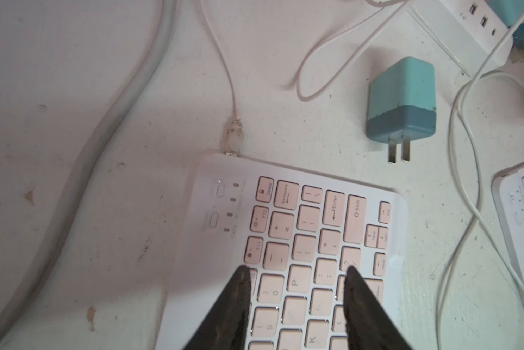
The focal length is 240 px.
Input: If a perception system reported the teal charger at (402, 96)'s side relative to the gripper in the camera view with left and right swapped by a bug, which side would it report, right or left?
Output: left
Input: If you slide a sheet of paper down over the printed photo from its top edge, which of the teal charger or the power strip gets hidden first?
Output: the power strip
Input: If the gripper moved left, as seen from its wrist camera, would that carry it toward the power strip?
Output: no
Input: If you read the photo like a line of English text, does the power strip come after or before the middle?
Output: after
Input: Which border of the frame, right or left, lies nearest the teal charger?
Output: right
